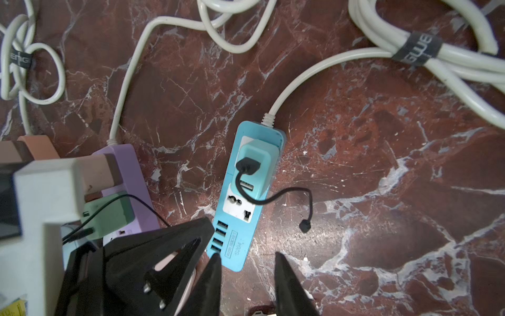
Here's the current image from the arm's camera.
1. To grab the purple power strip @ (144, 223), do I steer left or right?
Left
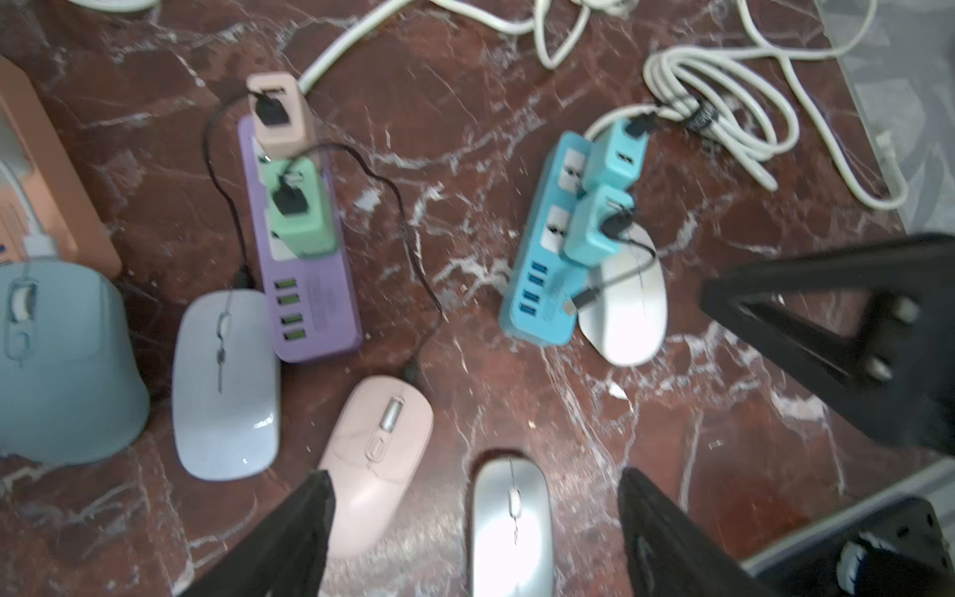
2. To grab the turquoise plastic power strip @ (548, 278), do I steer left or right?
Right
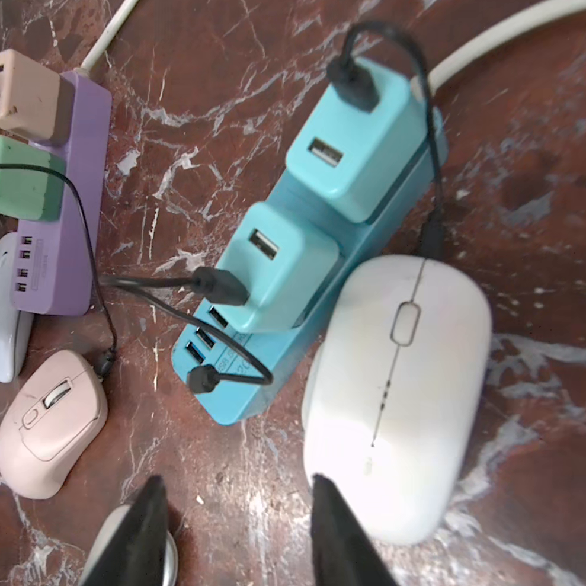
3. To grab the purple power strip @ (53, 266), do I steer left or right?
Left
